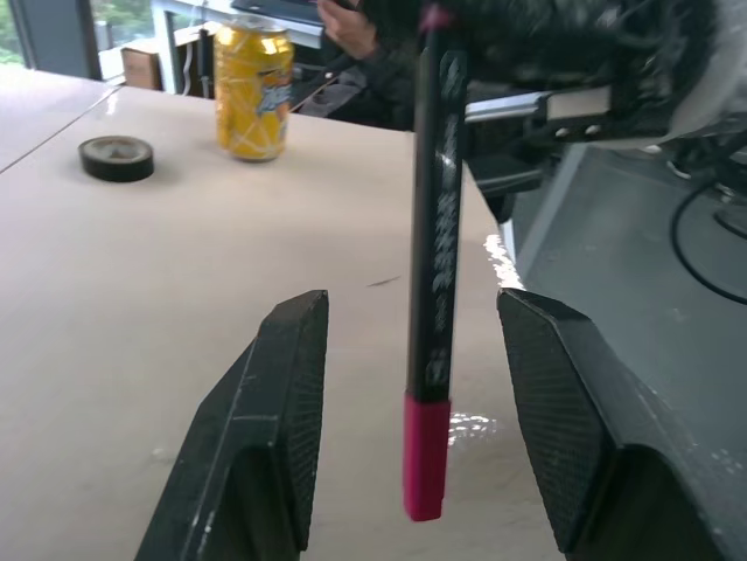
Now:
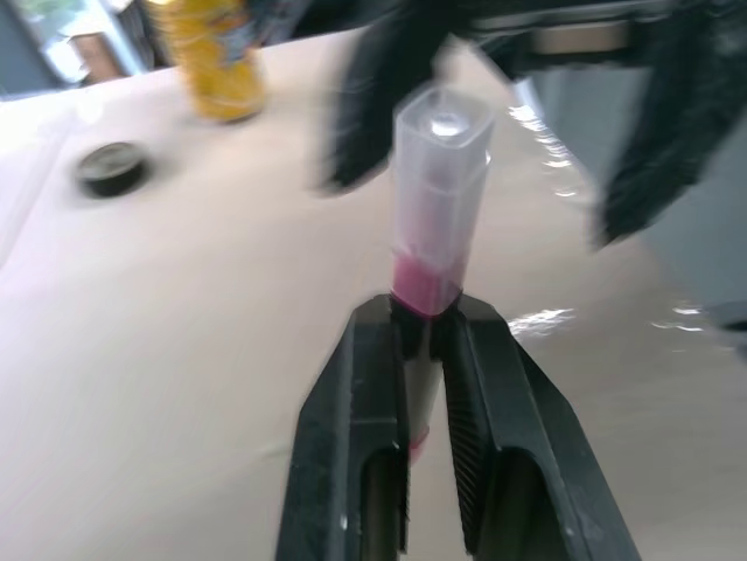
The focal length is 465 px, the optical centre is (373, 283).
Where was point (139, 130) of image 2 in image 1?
[154, 136]
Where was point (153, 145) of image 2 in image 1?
[161, 152]
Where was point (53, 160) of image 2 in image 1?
[59, 131]
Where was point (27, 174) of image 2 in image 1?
[28, 133]
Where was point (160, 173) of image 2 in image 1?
[158, 177]
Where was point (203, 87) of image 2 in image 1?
[230, 121]
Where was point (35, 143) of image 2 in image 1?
[49, 111]
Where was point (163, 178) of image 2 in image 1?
[159, 182]
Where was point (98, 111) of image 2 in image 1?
[122, 108]
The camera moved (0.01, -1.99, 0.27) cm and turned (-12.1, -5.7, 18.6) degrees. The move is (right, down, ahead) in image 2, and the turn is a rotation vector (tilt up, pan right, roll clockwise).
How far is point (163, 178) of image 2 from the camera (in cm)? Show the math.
In image 1: (159, 182)
Lens distortion: small
With the camera's turn undone = (159, 182) rotated by (12.1, 5.7, -18.6) degrees = (166, 151)
Parallax in y = 151 - 178 = -27 px
Pixels from centre = 151 - 283 = -132 px
Depth = (focal length * move down - pixels from centre * move ahead) / parallax = (465 * (-1.99) - (-132) * 0.27) / (-27) = (-925.35 - (-35.64)) / (-27) = -889.71 / (-27) = 33.0 cm
